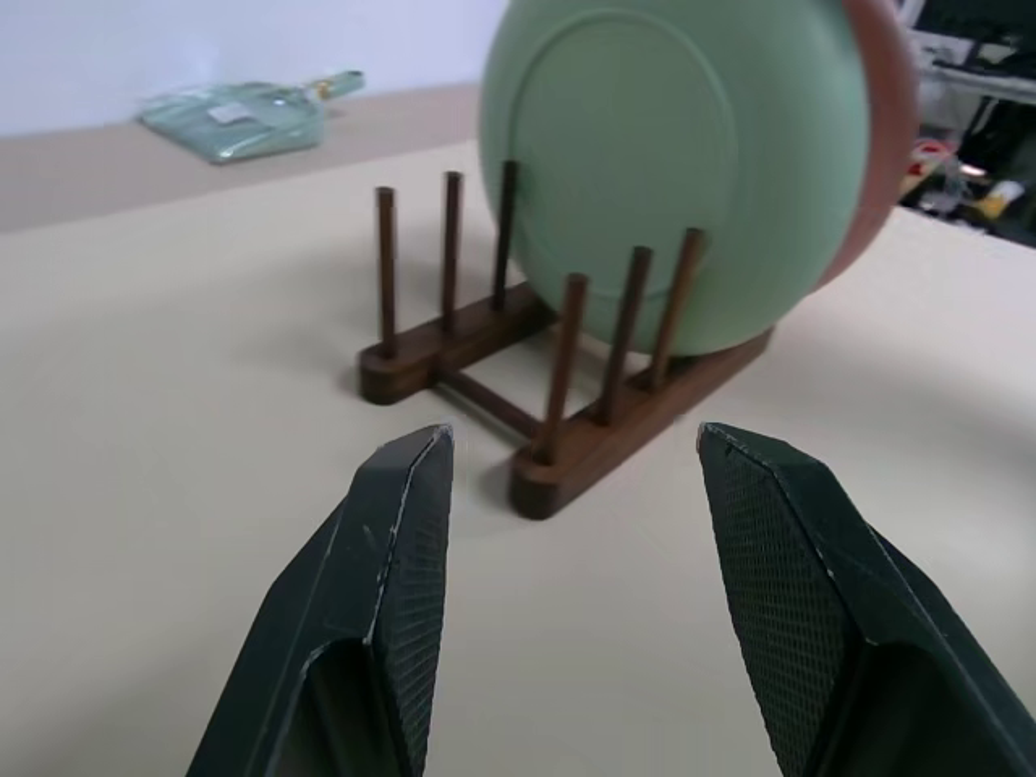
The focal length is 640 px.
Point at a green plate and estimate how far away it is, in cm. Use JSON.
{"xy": [653, 117], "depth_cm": 24.6}
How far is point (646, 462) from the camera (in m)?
0.274
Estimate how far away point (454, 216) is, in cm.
28.0
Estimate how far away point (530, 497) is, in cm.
23.5
